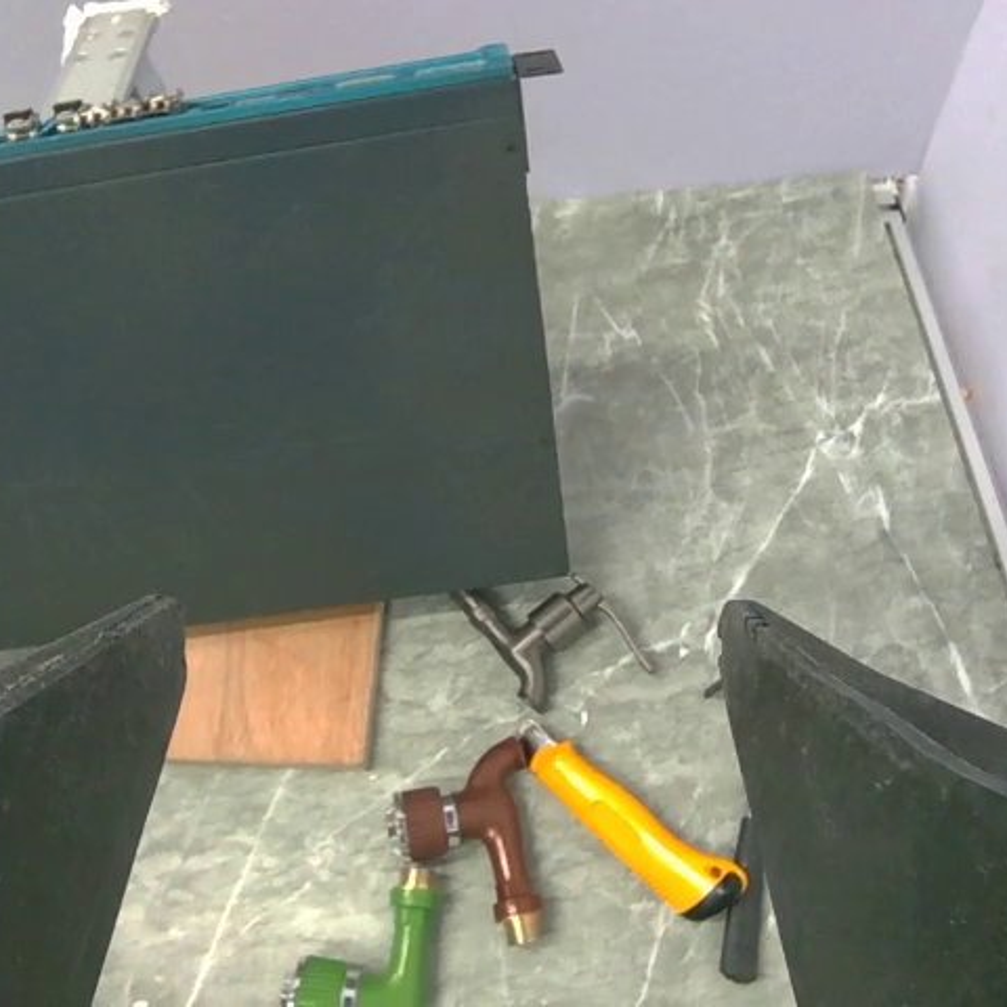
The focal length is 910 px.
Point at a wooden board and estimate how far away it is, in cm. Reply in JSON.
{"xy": [282, 672], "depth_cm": 56.2}
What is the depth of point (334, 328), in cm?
44.4
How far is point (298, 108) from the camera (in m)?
0.381
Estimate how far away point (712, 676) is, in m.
0.545
